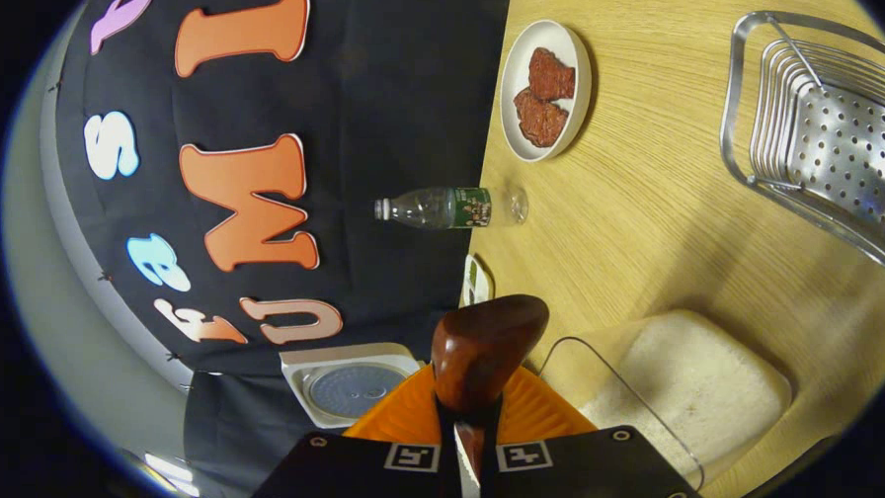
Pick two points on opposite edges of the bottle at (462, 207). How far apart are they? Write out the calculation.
True size ≈ 22.0 cm
Edge pixels: (375, 207), (526, 207)
Size in pixels = 526 - 375 = 151 px
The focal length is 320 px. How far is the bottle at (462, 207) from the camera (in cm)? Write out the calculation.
Distance from the camera = focal length × true size / size in pixels = 320 × 22.0 / 151 = 46.6 cm
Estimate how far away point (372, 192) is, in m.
0.689
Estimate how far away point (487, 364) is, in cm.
8.4
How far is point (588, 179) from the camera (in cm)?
32.6
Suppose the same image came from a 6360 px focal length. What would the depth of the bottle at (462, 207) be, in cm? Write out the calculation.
Distance from the camera = focal length × true size / size in pixels = 6360 × 22.0 / 151 = 926.6 cm
